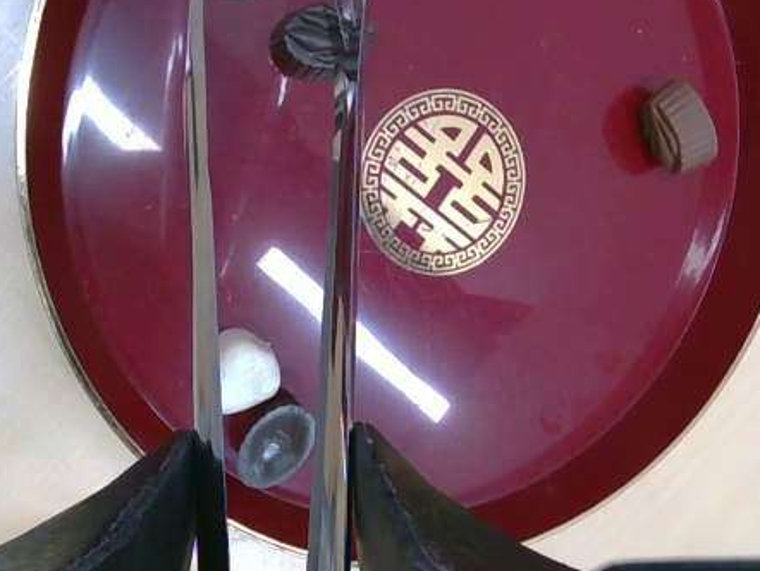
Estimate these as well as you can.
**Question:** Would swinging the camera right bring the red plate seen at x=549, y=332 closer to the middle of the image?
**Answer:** yes

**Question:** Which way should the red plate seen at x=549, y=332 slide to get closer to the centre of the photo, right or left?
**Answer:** left

